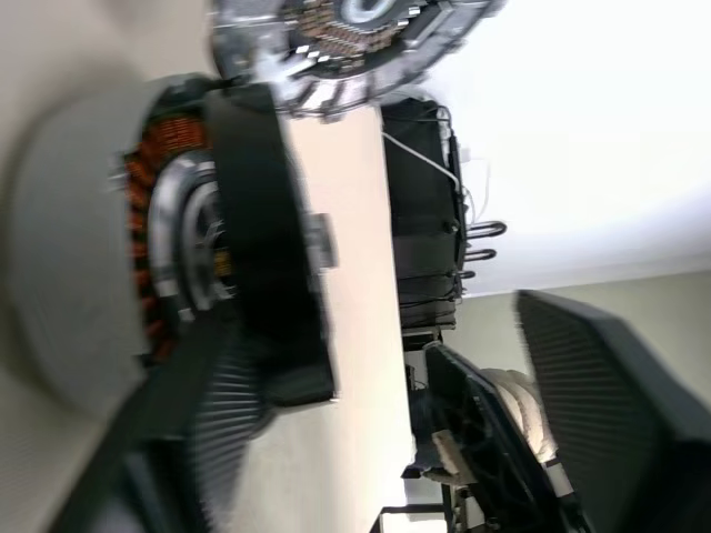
Input: Depth to point x=107, y=348, please. Use mm. Just the number.
Output: 80
Input: Point x=530, y=334: more than 200 millimeters from the lens or not? True or false?
Output: false
Input: What's the z-distance of point x=269, y=379 from the camera? Use mm. Just the number.
Output: 92
